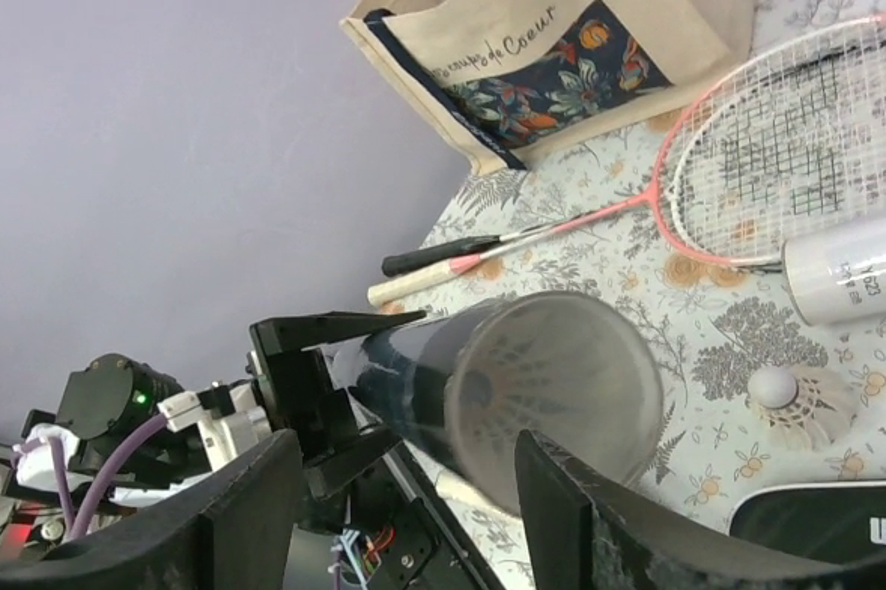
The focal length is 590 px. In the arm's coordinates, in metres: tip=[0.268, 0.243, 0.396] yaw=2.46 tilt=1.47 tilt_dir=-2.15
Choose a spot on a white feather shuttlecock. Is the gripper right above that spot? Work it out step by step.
White feather shuttlecock: pixel (807, 405)
Where the gripper would land: (476, 473)
Offset right in the picture ≈ 0.039 m
Offset up in the picture ≈ 0.118 m
Picture right, in the arm's axes = (cos(yaw), sin(yaw)) = (cos(2.46), sin(2.46)) = (-0.777, 0.630)
Picture up, in the arm's axes = (-sin(yaw), cos(yaw)) = (-0.630, -0.777)
Move = offset right × picture right + offset up × picture up = 0.039 × (-0.777, 0.630) + 0.118 × (-0.630, -0.777) = (-0.105, -0.067) m
Target = tip + move = (0.268, 0.243) + (-0.105, -0.067) = (0.163, 0.176) m
Distance to move = √((-0.105)² + (-0.067)²) = 0.125 m
Lined up (within 0.02 m)? 0.125 ≥ 0.02, so no
